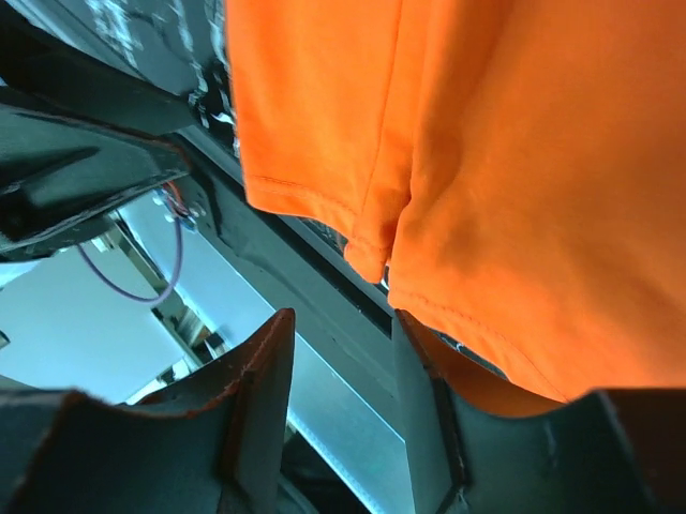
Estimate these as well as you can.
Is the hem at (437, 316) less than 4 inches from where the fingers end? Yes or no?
yes
